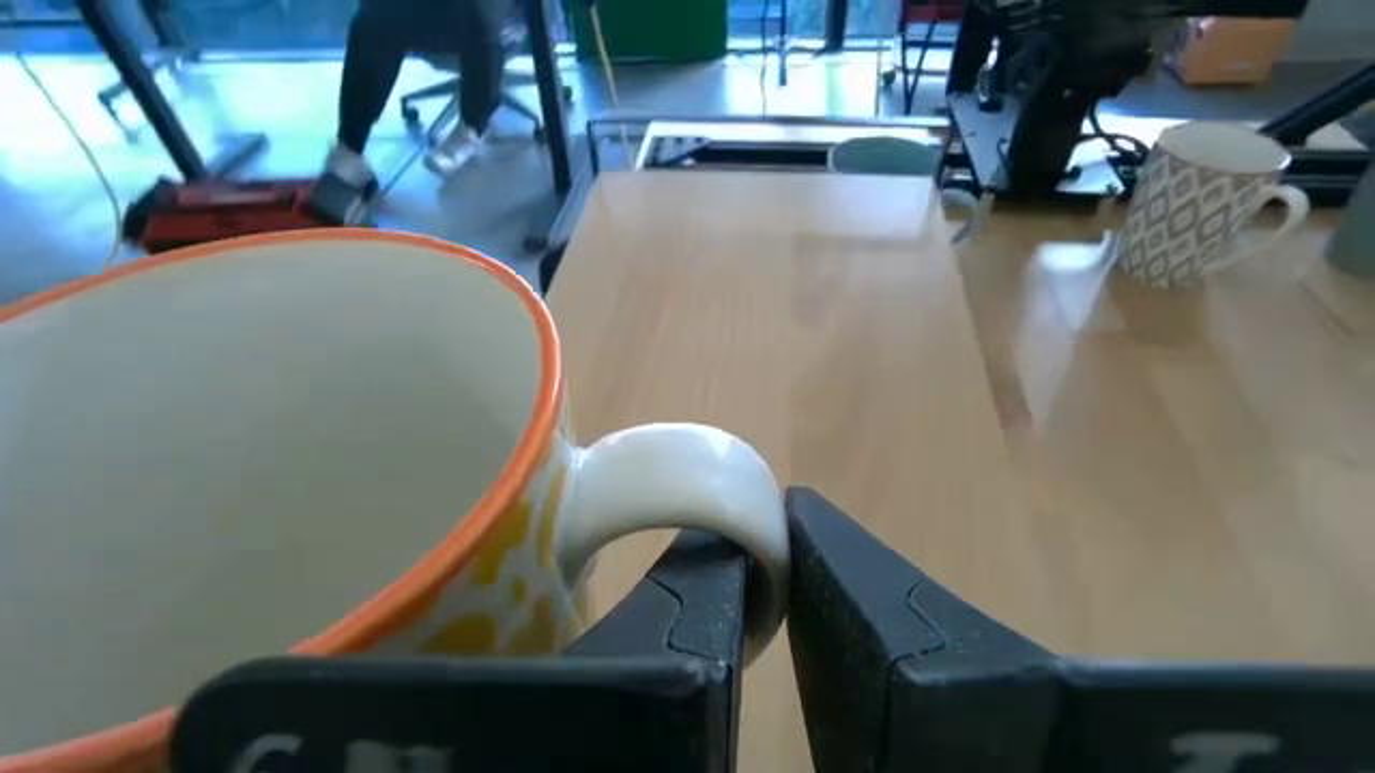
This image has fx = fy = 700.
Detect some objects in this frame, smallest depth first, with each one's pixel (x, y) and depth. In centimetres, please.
- white patterned mug: [218, 456], 12.4 cm
- white patterned mug: [1197, 187], 49.3 cm
- gray-green mug: [890, 155], 54.9 cm
- red tool bag: [170, 215], 171.8 cm
- office chair: [512, 37], 236.9 cm

